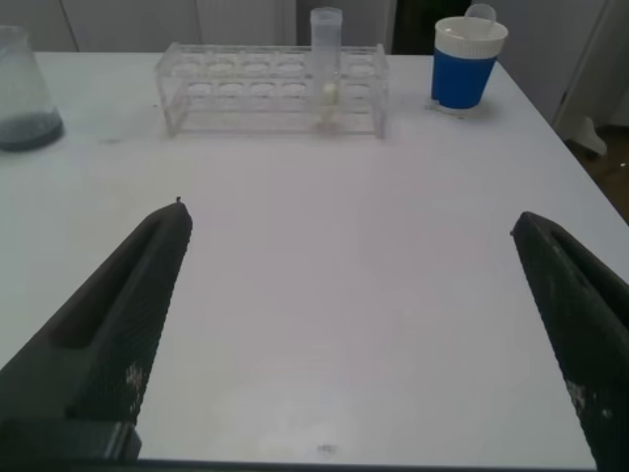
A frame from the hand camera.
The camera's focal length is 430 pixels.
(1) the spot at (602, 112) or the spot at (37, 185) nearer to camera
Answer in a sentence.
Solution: The spot at (37, 185) is closer.
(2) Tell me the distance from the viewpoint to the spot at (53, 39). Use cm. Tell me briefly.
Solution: Approximately 131.2 cm.
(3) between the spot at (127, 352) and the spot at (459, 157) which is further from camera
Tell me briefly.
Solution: The spot at (459, 157).
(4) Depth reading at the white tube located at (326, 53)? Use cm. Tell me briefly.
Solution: Roughly 43.4 cm from the viewpoint.
